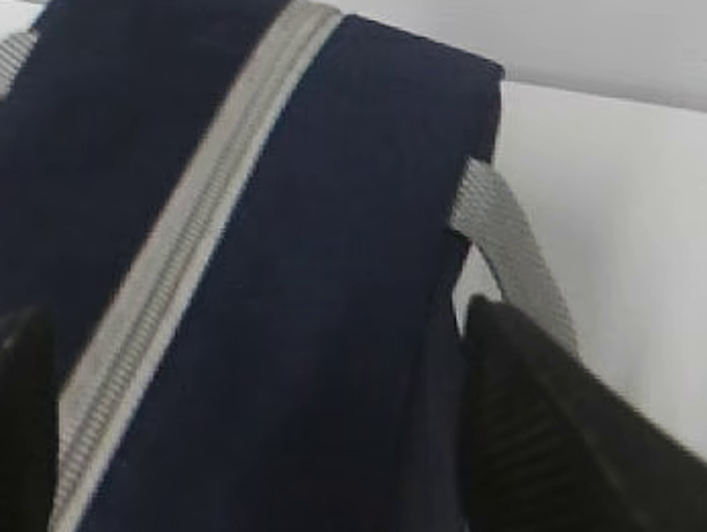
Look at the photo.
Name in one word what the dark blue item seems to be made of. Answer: Fabric
What depth does the camera see the bag at <302, 390> at, in centimetres? Answer: It's 19.9 cm away.
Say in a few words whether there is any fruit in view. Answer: No, none in view
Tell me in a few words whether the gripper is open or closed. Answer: It is open
